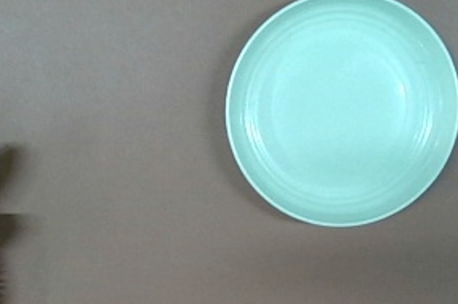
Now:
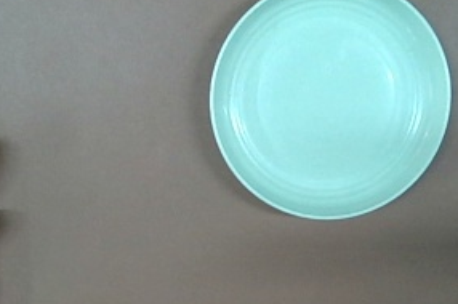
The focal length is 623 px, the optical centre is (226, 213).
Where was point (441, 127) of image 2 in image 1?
[450, 138]
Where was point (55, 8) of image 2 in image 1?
[76, 19]
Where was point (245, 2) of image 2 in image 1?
[261, 14]
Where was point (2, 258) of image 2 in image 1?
[19, 261]
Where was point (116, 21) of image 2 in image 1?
[135, 32]
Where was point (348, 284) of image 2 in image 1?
[358, 290]
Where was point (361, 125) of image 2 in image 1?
[372, 135]
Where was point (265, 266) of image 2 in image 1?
[276, 272]
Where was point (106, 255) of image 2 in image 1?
[121, 259]
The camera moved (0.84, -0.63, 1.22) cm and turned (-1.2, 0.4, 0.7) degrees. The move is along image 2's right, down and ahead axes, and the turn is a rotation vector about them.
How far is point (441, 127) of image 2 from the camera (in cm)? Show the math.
In image 1: (450, 138)
Lens distortion: small
With the camera's turn undone = (450, 138) rotated by (1.2, -0.4, -0.7) degrees = (445, 122)
Shift in y = 122 − 127 = -5 px, too small to triangulate
Depth by eye ≈ 51.6 cm
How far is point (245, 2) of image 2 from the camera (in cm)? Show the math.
In image 1: (261, 14)
Lens distortion: small
With the camera's turn undone = (261, 14) rotated by (1.2, -0.4, -0.7) degrees = (254, -1)
Shift in x = 254 − 245 = 9 px, too small to triangulate
Depth by eye ≈ 51.9 cm
